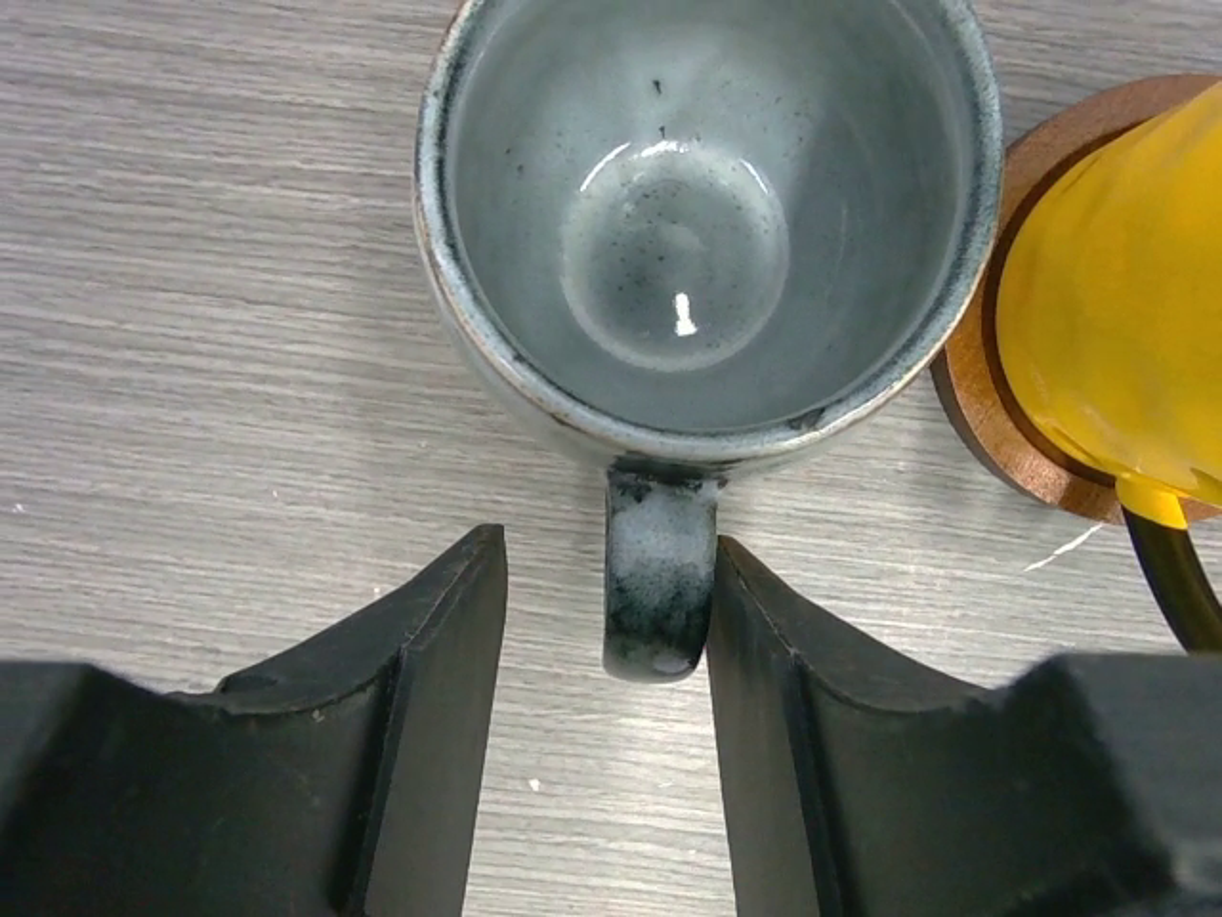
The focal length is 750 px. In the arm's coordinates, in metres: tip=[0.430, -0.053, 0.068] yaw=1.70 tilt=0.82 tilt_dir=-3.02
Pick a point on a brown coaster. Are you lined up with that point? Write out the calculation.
Brown coaster: pixel (986, 415)
Spot straight below the gripper: (600, 546)
Gap right in the picture: about 0.096 m
Gap up in the picture: about 0.027 m
Picture right, in the arm's axes = (cos(yaw), sin(yaw)) = (cos(1.70), sin(1.70)) = (-0.129, 0.992)
Picture up, in the arm's axes = (-sin(yaw), cos(yaw)) = (-0.992, -0.129)
Move = gap right * picture right + gap up * picture up = 0.096 * (-0.129, 0.992) + 0.027 * (-0.992, -0.129) = (-0.039, 0.092) m
Target = tip + move = (0.430, -0.053) + (-0.039, 0.092) = (0.391, 0.039) m
Distance to move = sqrt((-0.039)^2 + 0.092^2) = 0.100 m
Lined up (within 0.02 m)? 0.100 >= 0.02, so no
